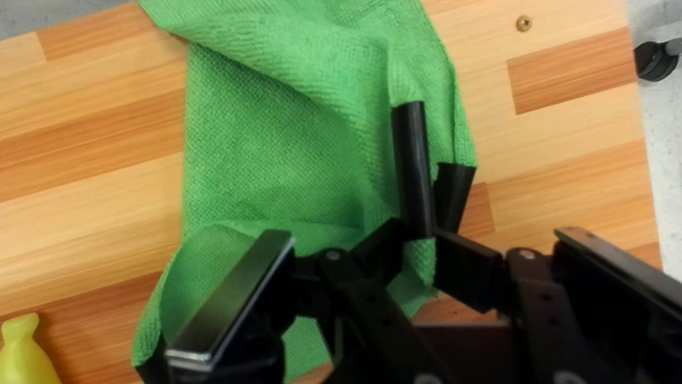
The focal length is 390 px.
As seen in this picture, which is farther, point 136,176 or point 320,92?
point 136,176

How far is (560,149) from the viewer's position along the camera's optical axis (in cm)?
21.8

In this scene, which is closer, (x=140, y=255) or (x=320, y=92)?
(x=320, y=92)

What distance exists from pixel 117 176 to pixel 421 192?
165 mm

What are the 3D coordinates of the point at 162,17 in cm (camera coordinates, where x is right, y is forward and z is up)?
(-8.9, 19.4, 8.7)

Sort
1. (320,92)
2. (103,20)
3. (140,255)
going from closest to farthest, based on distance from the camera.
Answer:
(320,92)
(103,20)
(140,255)

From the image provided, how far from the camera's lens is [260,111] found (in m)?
0.20

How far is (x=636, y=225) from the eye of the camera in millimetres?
228

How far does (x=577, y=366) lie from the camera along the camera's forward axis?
7.2 centimetres

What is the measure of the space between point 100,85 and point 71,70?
16mm

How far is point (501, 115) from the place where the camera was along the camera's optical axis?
214 mm

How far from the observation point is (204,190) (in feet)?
0.67

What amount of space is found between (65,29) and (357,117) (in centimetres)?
15.7

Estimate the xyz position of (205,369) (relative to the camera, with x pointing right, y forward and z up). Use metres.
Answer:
(-0.028, 0.080, -0.036)

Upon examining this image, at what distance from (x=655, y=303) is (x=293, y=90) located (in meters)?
0.17

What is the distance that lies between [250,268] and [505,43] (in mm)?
178

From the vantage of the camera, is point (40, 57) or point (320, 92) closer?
point (320, 92)

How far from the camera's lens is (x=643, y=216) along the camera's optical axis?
0.744ft

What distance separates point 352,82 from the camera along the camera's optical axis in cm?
17.9

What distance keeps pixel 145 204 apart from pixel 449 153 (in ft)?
0.55

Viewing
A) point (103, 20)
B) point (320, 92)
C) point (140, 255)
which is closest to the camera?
point (320, 92)

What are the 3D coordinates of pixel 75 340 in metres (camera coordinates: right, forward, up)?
(-0.156, 0.230, -0.087)

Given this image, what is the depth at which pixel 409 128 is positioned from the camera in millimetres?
150
